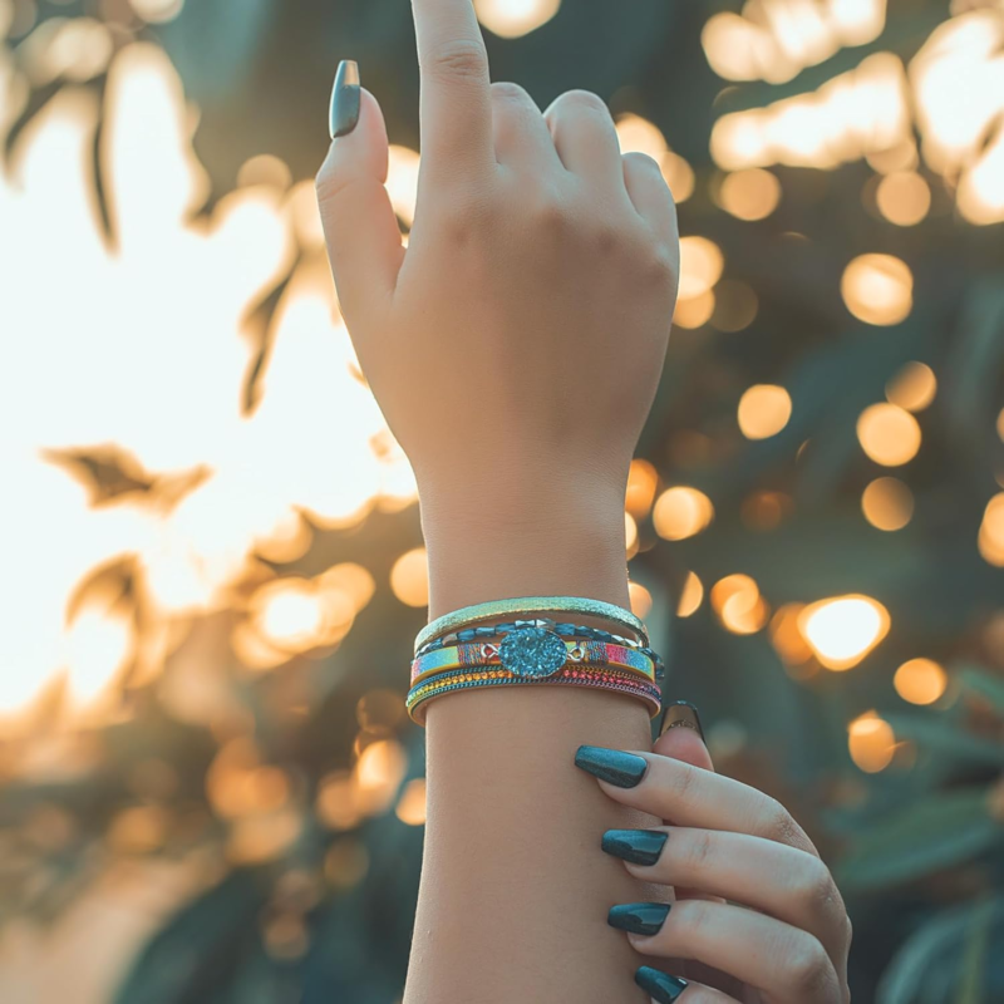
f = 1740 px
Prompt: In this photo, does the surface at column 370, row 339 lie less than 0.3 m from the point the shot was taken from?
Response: No.

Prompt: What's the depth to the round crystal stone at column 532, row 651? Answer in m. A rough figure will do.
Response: The camera is separated from the round crystal stone at column 532, row 651 by 0.47 m.

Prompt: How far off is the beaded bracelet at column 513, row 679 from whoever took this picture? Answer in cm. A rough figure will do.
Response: From where the picture was taken, the beaded bracelet at column 513, row 679 is about 48 cm away.

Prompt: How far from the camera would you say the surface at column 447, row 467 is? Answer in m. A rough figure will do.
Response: The surface at column 447, row 467 appears at a camera distance of 0.49 m.

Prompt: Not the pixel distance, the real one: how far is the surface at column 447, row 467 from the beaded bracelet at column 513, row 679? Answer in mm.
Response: The surface at column 447, row 467 and the beaded bracelet at column 513, row 679 are 64 mm apart.

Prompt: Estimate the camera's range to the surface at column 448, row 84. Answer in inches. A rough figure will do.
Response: In camera coordinates, the surface at column 448, row 84 has a depth of 19 in.

